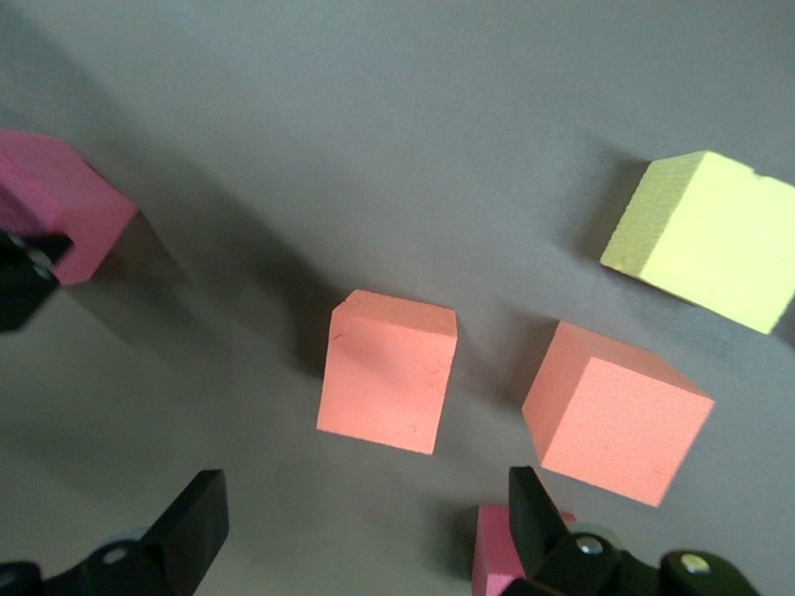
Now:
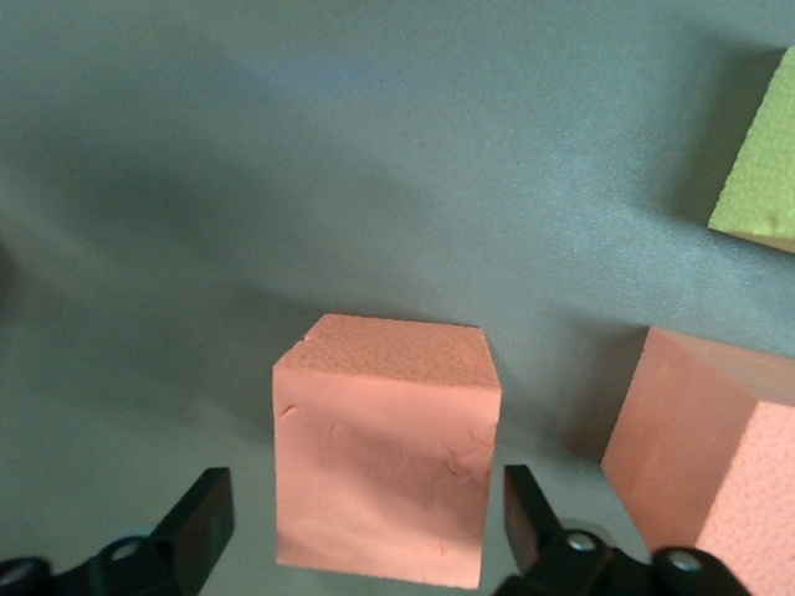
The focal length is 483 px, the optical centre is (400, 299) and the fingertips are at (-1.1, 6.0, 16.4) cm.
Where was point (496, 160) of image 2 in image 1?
[473, 205]
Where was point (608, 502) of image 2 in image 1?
[523, 434]
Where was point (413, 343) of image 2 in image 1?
[410, 311]
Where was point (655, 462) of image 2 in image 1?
[547, 399]
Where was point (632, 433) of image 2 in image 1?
[540, 386]
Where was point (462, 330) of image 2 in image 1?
[442, 309]
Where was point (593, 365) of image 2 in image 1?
[522, 342]
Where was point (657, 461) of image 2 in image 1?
[548, 398]
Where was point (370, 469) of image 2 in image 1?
[379, 376]
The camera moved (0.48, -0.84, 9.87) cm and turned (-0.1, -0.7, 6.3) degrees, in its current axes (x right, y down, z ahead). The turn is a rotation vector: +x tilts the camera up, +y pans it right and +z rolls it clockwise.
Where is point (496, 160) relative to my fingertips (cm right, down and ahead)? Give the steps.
Same point in image 1: (473, 205)
Lens distortion: small
Corrected for the turn = (473, 205) rotated by (0.1, 0.7, -6.3) degrees = (468, 196)
Shift in y = 196 - 160 = 36 px
Pixels from centre = 196 - 299 = -103 px
Depth = (focal length * move down - pixels from centre * move ahead) / shift = (483 * (-0.84) - (-103) * 9.87) / 36 = (-405.72 - (-1016.61)) / 36 = 610.89 / 36 = 17.0 cm
Right of the camera = (x - centre x) * depth / focal length = (496 - 400) * 17.0 / 483 = 3.4 cm
Down from the camera = (y - centre y) * depth / focal length = (160 - 299) * 17.0 / 483 = -4.9 cm
From the fingertips = (right, down, depth) - fingertips = (3.4, -4.9, 17.0) - (-1.1, 6.0, 16.4) = (4.5, -10.9, 0.6) cm
Would the fingertips close on that exact spot? no
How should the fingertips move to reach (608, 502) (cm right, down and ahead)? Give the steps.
Same point in image 1: (523, 434)
Lens distortion: small
Corrected for the turn = (523, 434) rotated by (0.1, 0.7, -6.3) degrees = (543, 419)
Shift in y = 419 - 502 = -83 px
Pixels from centre = 419 - 299 = 120 px
Depth = (focal length * move down - pixels from centre * move ahead) / shift = (483 * (-0.84) - 120 * 9.87) / (-83) = (-405.72 - 1184.4) / (-83) = -1590.12 / (-83) = 19.2 cm
Right of the camera = (x - centre x) * depth / focal length = (608 - 400) * 19.2 / 483 = 8.3 cm
Down from the camera = (y - centre y) * depth / focal length = (502 - 299) * 19.2 / 483 = 8.1 cm
From the fingertips = (right, down, depth) - fingertips = (8.3, 8.1, 19.2) - (-1.1, 6.0, 16.4) = (9.4, 2.1, 2.8) cm
Would the fingertips close on that exact spot? no
